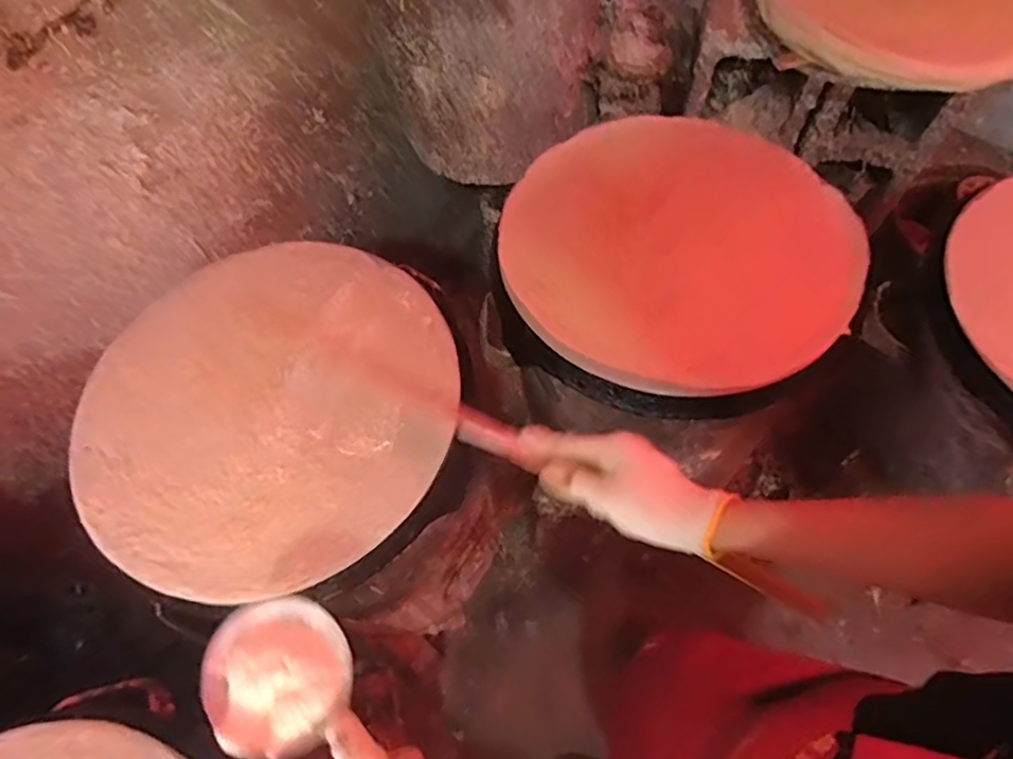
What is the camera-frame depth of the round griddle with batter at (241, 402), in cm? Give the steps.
Edges: (71, 425), (454, 422)
Actual size parallel to the image plane ≈ 37.1 cm
Size in pixels = √((454 - 71)² + (425 - 422)²) = 383 px
Focal length ≈ 630 px
Depth = focal length × actual size / size in pixels = 630 × 37.1 / 383 = 61.0 cm
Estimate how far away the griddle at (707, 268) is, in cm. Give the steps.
Edges: (496, 261), (870, 261)
Actual size parallel to the image plane ≈ 39.8 cm
Size in pixels = 870 - 496 = 374 px
Depth = focal length × actual size / size in pixels = 630 × 39.8 / 374 = 67.0 cm
